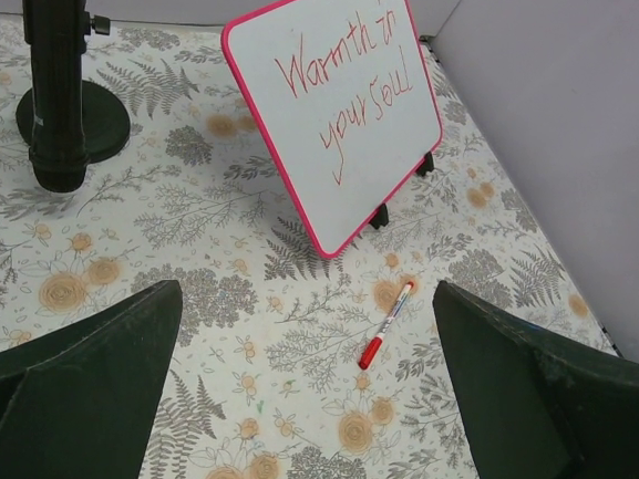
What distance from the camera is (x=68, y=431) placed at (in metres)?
0.081

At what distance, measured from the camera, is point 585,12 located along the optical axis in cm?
68.8

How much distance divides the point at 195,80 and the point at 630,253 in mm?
717

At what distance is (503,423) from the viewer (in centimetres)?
10.0

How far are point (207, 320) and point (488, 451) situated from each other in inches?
14.99

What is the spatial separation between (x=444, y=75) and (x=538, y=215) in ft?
1.082

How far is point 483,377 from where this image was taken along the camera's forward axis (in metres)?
0.110

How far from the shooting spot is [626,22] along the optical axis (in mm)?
645

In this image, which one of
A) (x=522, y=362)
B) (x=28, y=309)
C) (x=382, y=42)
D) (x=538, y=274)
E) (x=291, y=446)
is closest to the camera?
(x=522, y=362)

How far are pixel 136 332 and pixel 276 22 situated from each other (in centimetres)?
41.7

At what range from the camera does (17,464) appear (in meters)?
0.068

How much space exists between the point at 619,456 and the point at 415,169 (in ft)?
2.021

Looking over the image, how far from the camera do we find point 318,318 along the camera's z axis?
0.506m

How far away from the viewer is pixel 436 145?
0.703 metres

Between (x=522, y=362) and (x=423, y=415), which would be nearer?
(x=522, y=362)

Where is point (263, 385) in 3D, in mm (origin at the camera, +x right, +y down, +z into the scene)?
(-58, 150, 444)

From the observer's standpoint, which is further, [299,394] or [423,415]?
[423,415]

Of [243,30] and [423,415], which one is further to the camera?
[423,415]

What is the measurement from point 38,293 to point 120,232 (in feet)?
0.318

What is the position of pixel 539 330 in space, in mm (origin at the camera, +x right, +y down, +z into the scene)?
(52, 21, 102)

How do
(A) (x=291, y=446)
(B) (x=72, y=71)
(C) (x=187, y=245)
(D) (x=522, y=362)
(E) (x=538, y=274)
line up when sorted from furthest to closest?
(E) (x=538, y=274) > (C) (x=187, y=245) > (A) (x=291, y=446) > (B) (x=72, y=71) > (D) (x=522, y=362)

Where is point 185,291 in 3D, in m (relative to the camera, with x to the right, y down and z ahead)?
(-0.142, 0.055, 0.457)

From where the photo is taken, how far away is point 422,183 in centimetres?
69.1
